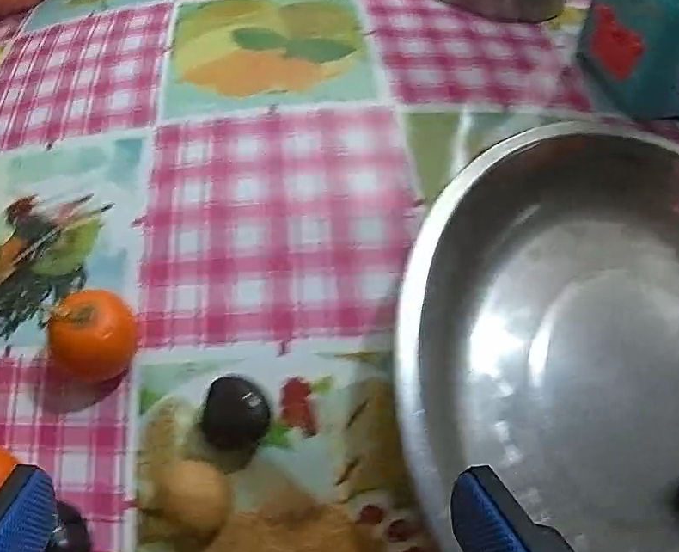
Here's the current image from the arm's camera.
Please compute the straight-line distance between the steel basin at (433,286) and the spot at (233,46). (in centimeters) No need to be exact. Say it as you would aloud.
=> nineteen centimetres
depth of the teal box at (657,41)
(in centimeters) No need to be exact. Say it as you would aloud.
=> twenty-three centimetres
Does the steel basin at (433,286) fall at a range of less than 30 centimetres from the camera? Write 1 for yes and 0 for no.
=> 1
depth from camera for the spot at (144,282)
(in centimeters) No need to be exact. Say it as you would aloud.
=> twenty-one centimetres
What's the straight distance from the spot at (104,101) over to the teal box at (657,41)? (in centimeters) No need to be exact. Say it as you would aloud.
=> thirty-one centimetres
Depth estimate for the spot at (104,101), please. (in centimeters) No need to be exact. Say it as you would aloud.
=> twenty-seven centimetres
